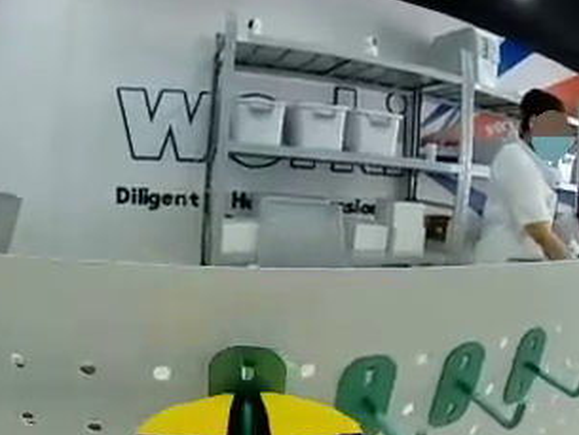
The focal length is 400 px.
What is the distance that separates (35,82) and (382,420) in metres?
2.526

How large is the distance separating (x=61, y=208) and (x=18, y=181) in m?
0.342

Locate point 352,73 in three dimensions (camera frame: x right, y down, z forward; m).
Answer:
(0.420, -0.922, 2.456)

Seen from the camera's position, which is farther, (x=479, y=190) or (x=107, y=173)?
(x=479, y=190)

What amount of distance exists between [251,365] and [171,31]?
8.546ft

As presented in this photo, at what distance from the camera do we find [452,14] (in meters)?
2.965

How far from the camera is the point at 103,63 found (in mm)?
2182

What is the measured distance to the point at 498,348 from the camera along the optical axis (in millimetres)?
168

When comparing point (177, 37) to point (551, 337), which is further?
point (177, 37)

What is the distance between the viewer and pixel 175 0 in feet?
7.446

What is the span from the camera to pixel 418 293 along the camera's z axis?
5.78 inches

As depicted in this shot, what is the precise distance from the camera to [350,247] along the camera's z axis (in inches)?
93.54

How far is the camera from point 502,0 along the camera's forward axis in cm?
269.9

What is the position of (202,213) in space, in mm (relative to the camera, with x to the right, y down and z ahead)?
(-556, -23, 2522)

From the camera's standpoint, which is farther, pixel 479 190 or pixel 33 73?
pixel 479 190

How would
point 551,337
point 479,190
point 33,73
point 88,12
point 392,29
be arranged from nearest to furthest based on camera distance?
point 551,337 < point 33,73 < point 88,12 < point 392,29 < point 479,190

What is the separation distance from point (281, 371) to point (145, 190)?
244.7 centimetres

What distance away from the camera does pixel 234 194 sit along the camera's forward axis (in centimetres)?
253.7

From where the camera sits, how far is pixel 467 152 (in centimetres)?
224.8

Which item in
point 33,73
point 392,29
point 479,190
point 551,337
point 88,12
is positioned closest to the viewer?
point 551,337

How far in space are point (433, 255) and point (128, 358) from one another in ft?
8.620

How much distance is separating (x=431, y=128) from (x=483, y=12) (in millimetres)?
1274

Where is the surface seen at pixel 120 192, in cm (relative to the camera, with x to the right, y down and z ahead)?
(-104.6, -15.2, 233.7)
